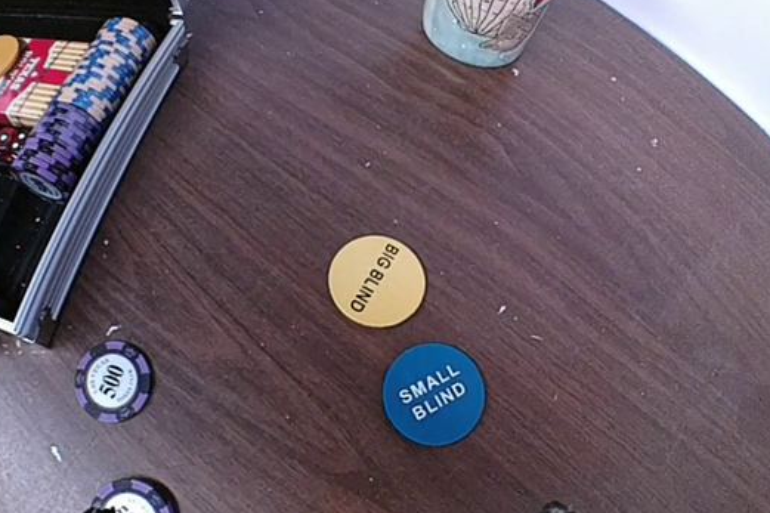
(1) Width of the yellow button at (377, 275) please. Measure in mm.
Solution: 48 mm
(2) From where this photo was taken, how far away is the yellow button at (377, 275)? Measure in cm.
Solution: 24.5 cm
